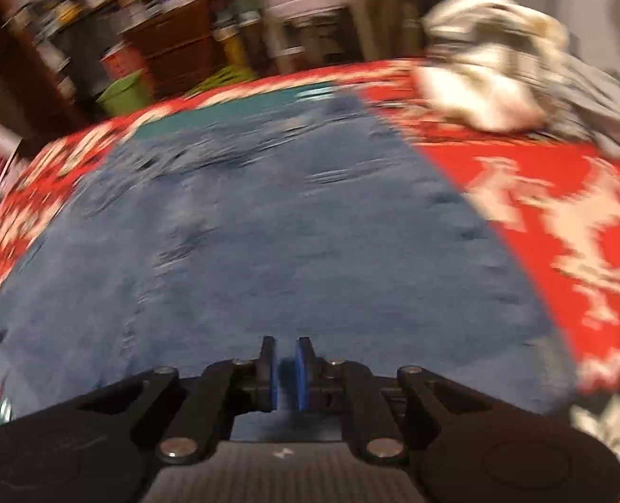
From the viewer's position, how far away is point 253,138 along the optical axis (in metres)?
0.332

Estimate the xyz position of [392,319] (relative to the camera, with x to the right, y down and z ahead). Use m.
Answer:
(0.046, 0.038, 0.190)

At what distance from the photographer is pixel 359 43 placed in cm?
143.2

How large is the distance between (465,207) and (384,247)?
68 mm

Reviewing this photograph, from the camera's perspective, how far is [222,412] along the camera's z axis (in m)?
0.069

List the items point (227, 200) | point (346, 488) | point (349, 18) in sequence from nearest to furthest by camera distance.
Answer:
point (346, 488), point (227, 200), point (349, 18)

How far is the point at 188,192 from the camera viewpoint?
0.289 m

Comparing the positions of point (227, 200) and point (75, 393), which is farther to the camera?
point (227, 200)

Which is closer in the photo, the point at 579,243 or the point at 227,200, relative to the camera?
the point at 579,243

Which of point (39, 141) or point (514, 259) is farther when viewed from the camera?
point (39, 141)

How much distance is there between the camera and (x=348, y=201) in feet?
0.822

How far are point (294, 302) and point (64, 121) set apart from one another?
8.059ft

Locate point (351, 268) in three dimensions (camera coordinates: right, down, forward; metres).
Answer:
(0.026, 0.010, 0.215)

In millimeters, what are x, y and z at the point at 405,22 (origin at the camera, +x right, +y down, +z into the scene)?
(462, -1053, 1326)

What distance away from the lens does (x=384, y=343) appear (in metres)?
0.182

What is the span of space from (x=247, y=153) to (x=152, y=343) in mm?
190

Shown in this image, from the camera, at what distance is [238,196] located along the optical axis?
277 mm

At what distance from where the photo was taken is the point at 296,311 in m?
0.204

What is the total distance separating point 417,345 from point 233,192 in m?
0.187

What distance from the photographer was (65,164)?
465 mm

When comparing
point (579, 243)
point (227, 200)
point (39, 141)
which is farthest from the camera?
point (39, 141)

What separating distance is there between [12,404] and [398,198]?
0.364 meters

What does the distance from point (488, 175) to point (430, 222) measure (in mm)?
82
